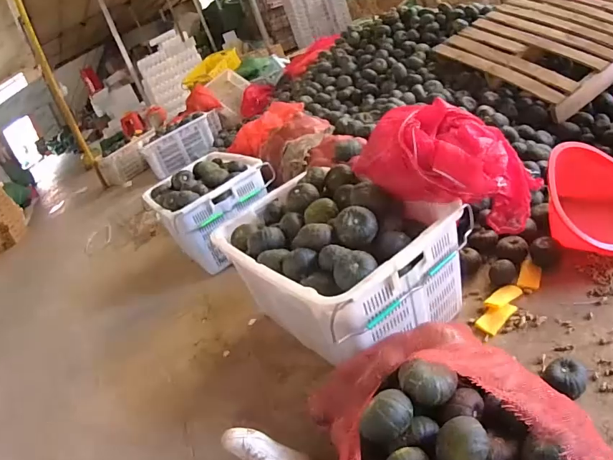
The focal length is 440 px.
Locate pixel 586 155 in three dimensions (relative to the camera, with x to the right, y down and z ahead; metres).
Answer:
(0.821, -0.250, 1.111)

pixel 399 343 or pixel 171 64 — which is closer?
pixel 399 343

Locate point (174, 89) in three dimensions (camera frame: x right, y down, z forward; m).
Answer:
(-1.420, -1.556, 4.478)

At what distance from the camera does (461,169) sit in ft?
3.209

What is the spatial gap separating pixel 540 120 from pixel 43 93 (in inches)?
302.42

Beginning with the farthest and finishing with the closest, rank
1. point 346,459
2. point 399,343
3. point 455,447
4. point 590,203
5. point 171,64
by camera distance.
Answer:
point 171,64
point 590,203
point 399,343
point 346,459
point 455,447

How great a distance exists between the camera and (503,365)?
79.3 cm

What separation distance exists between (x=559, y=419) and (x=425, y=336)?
32.9cm

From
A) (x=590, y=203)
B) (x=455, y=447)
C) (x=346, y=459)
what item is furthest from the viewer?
(x=590, y=203)

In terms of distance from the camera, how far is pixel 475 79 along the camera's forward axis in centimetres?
200.1

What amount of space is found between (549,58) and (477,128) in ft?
4.230

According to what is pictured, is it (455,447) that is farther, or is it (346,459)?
(346,459)

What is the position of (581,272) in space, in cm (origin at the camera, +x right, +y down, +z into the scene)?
(79.9, 9.8, 110.2)

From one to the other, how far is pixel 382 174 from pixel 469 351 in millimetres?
497

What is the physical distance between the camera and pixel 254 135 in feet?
7.023

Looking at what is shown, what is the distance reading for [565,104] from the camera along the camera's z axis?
156.9 centimetres

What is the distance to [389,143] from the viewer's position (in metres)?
1.083

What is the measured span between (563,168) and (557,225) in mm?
171

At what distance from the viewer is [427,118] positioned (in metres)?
1.063

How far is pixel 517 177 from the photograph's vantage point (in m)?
1.007

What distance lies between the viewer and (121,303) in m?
1.776

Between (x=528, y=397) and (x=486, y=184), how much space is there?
1.635 feet
